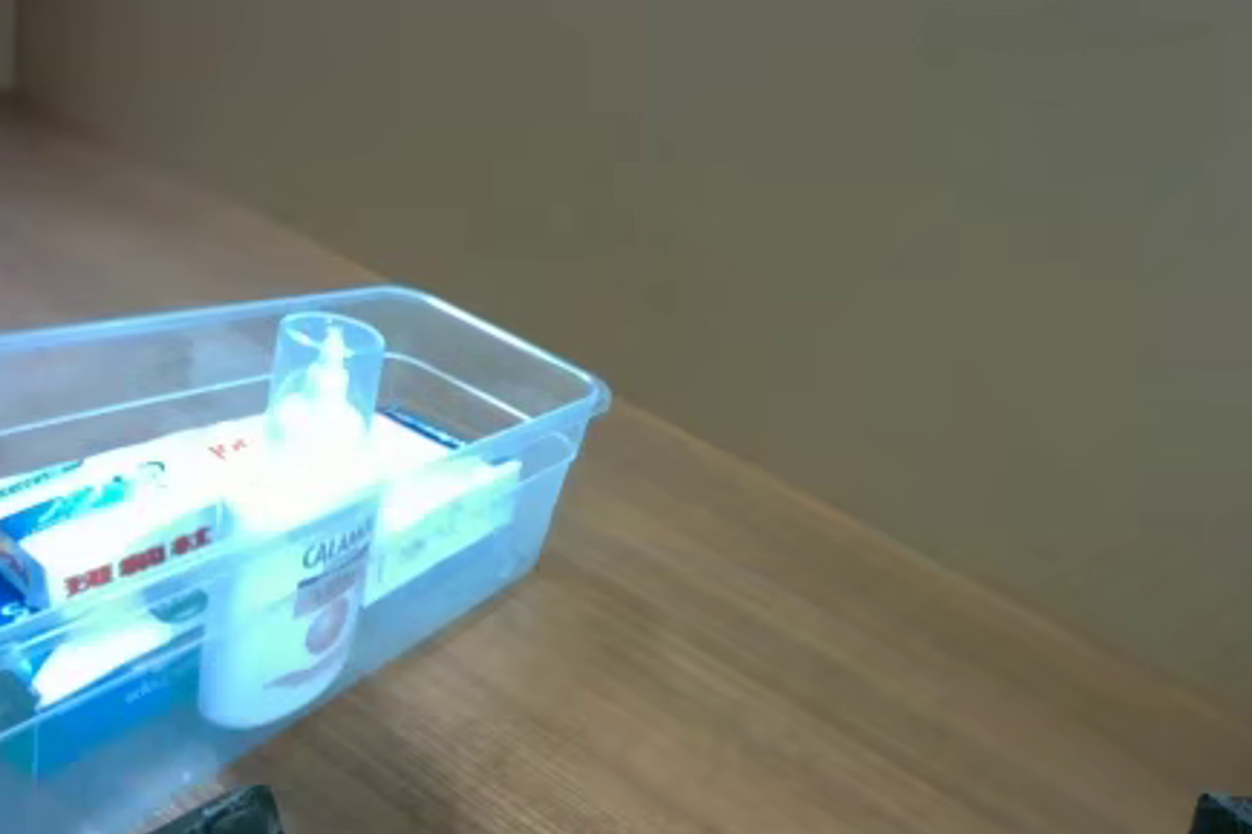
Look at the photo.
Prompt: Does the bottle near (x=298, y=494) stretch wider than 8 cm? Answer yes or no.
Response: No

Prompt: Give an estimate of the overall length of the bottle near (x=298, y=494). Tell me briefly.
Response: close to 14.2 cm

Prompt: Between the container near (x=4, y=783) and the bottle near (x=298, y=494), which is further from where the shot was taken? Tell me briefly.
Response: That's the bottle.

